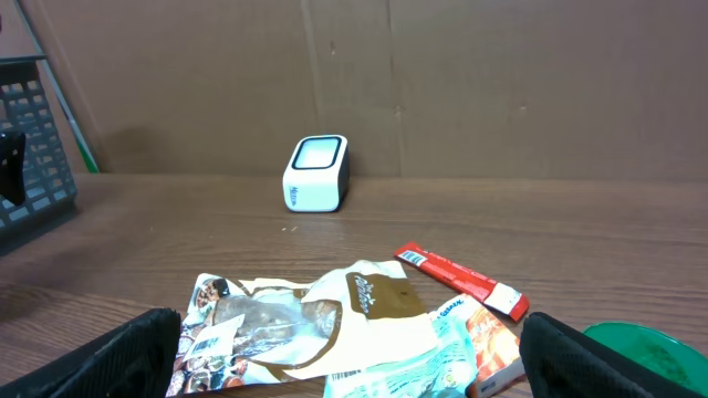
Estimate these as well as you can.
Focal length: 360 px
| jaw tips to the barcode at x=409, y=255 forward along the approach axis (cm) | 28.5 |
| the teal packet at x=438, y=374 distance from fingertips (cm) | 17.8 |
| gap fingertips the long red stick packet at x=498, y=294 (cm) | 28.8 |
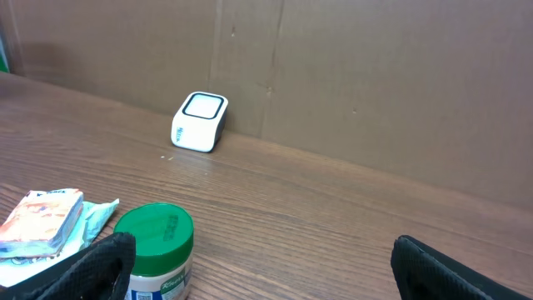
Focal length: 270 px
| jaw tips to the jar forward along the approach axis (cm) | 11.5 |
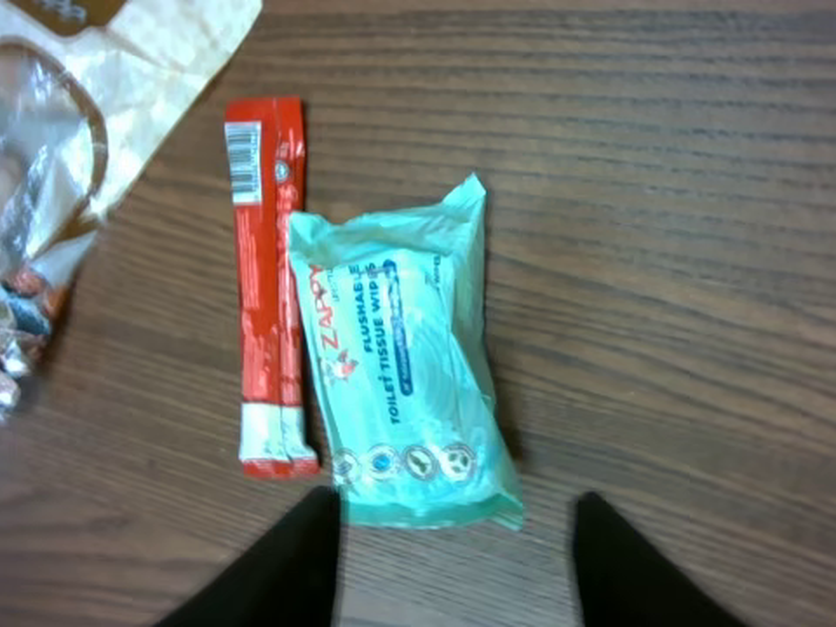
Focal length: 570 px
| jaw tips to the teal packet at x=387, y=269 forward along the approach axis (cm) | 11.6 |
